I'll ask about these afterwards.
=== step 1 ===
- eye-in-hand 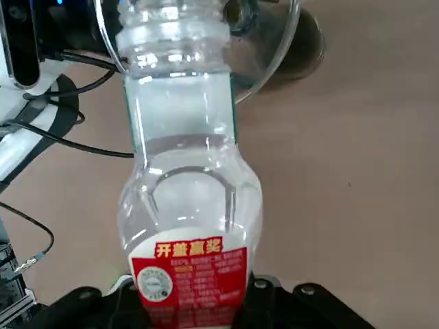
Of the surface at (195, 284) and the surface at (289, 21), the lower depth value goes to the surface at (195, 284).
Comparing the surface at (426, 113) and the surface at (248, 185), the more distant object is the surface at (426, 113).
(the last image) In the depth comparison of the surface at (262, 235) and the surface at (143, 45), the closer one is the surface at (143, 45).
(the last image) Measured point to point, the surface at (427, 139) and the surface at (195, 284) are 46.8 centimeters apart.
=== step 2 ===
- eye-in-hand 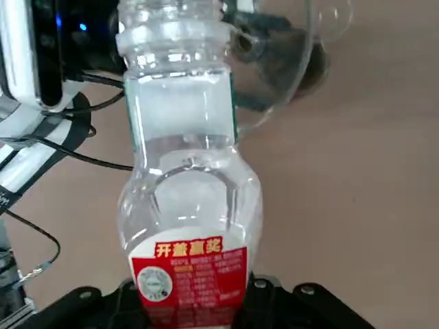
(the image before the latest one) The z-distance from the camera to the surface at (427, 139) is 41.0 centimeters.
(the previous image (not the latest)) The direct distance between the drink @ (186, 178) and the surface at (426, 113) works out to 45.9 centimeters.
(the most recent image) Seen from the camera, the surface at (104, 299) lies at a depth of 10.6 centimeters.
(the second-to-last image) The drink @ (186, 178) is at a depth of 8.9 centimeters.
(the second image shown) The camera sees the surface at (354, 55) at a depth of 43.0 centimeters.
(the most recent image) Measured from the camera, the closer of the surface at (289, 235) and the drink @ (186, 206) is the drink @ (186, 206).
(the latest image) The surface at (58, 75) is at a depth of 19.2 centimeters.
